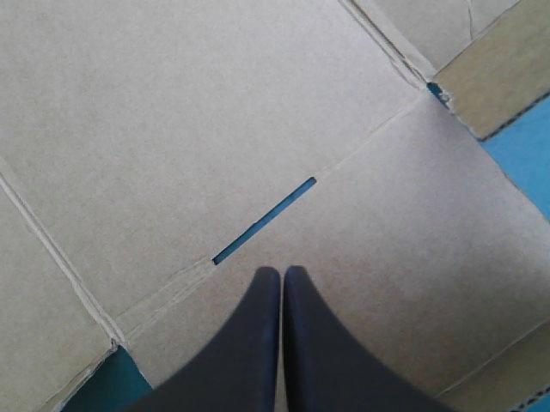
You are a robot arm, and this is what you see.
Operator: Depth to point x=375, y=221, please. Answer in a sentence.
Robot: The estimated depth of point x=375, y=221 from the camera is 18.3 centimetres.
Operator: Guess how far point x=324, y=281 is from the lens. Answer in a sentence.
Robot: Relative to the camera, point x=324, y=281 sits at a depth of 18.6 centimetres.
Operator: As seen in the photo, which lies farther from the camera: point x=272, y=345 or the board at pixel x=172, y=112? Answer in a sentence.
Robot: Between point x=272, y=345 and the board at pixel x=172, y=112, the more distant from the lens is the board at pixel x=172, y=112.
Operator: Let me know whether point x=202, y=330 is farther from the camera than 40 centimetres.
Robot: no
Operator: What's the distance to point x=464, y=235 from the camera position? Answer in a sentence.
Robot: The distance between the lens and point x=464, y=235 is 17.7 centimetres.
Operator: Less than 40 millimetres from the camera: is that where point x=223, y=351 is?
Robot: no
